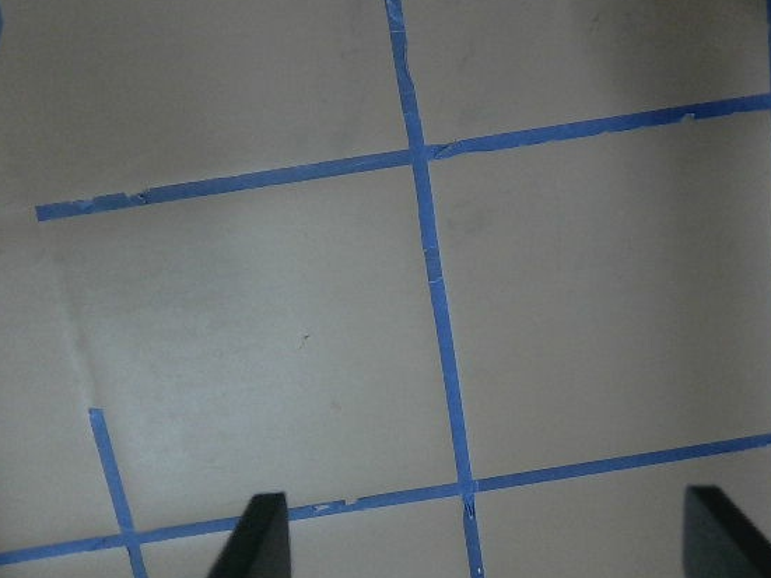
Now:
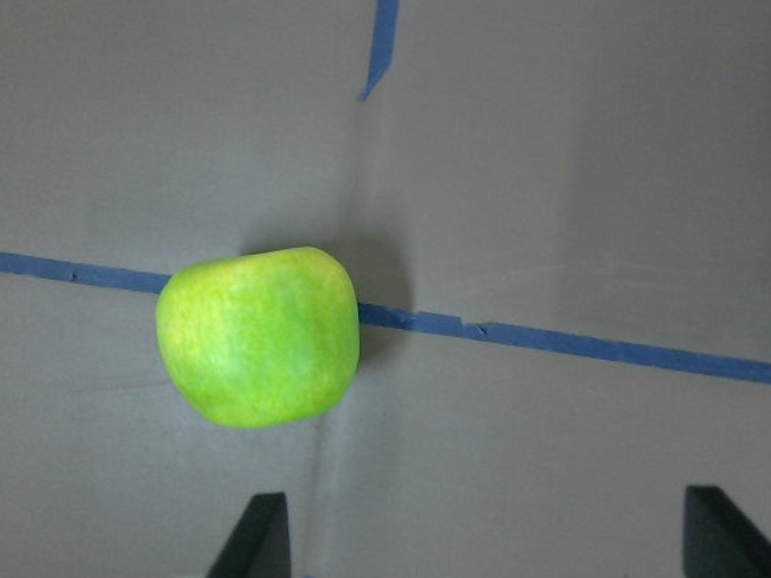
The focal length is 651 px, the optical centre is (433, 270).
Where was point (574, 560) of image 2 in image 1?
[270, 339]
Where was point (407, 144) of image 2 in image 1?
[37, 78]
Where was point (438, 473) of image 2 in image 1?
[154, 309]
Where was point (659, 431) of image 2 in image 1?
[292, 230]
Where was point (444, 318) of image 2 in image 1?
[113, 197]
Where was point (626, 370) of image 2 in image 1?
[253, 194]
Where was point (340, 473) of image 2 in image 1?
[86, 331]
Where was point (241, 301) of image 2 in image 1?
out of view
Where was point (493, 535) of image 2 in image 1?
[208, 339]
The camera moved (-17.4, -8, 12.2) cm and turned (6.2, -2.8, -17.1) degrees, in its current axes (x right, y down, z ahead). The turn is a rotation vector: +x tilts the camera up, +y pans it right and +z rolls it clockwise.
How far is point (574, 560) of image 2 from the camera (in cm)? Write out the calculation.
In image 1: (270, 339)
Lens distortion: small
Without the rotation = (270, 339) rotated by (-6.2, 2.8, 17.1) degrees = (278, 362)
Parallax in x = 278 - 574 = -296 px
Pixels from centre = 278 - 433 = -155 px
Depth = (focal length · move right - pixels from centre · move ahead) / parallax = (651 · (-17.4) - (-155) · 12.2) / (-296) = (-11327.4 - (-1891)) / (-296) = -9436.4 / (-296) = 31.9 cm
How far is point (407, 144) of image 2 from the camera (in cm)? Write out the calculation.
In image 1: (37, 78)
Lens distortion: small
Without the rotation = (37, 78) rotated by (-6.2, 2.8, 17.1) degrees = (150, 59)
Parallax in x = 150 - 407 = -257 px
Pixels from centre = 150 - 433 = -283 px
Depth = (focal length · move right - pixels from centre · move ahead) / parallax = (651 · (-17.4) - (-283) · 12.2) / (-257) = (-11327.4 - (-3452.6)) / (-257) = -7874.8 / (-257) = 30.6 cm
